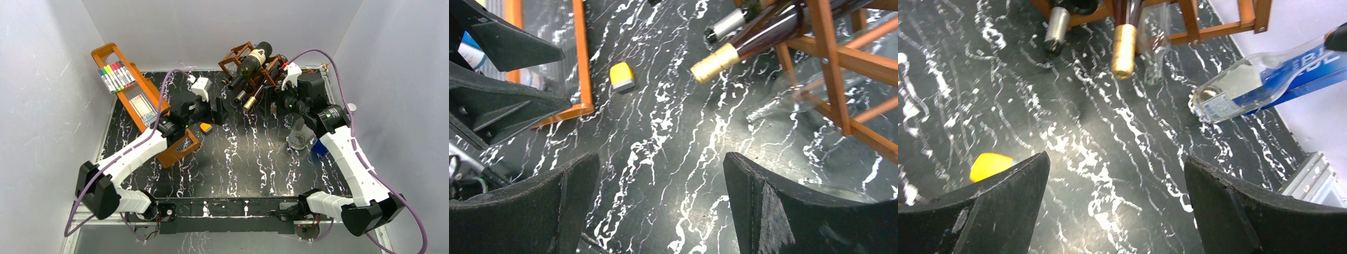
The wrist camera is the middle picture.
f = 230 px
Along where the gripper points, the separation between its tips and the gold-capped wine bottle at column 745, row 45 is 0.189 m.
Along where the gripper points, the separation between its tips and the wine rack at column 827, row 64 is 0.136 m.
The lateral offset of the wine rack at column 827, row 64 from the gripper fingertips is 0.183 m right.
